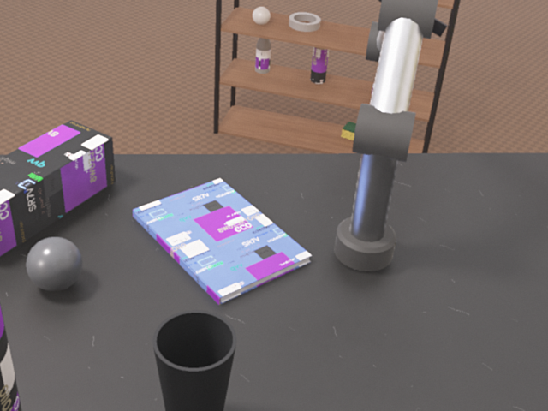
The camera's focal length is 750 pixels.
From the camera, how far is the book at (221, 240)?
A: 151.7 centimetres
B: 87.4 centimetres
B
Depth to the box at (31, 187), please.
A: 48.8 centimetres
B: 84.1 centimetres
B
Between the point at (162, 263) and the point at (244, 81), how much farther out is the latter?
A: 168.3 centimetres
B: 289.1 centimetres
A
